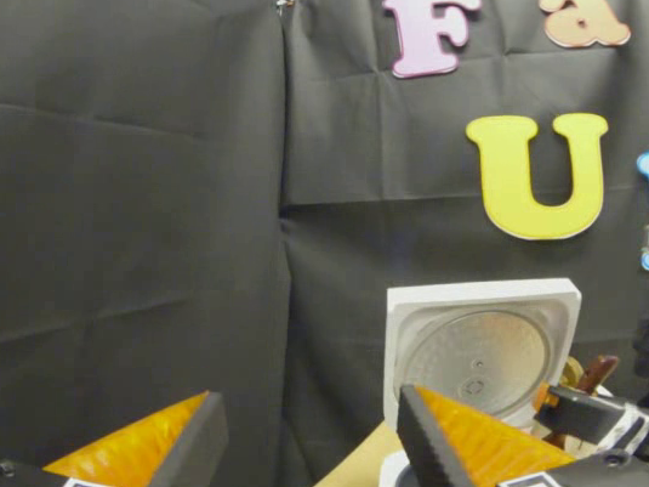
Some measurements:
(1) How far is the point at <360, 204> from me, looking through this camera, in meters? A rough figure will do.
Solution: Roughly 1.05 m
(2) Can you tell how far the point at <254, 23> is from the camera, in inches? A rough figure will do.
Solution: Roughly 42 in
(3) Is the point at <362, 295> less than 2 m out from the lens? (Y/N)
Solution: Y
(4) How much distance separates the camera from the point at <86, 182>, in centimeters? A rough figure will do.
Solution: Roughly 62 cm
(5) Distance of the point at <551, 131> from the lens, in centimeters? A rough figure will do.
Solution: Roughly 83 cm
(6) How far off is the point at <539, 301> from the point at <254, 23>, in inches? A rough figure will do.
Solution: Roughly 48 in
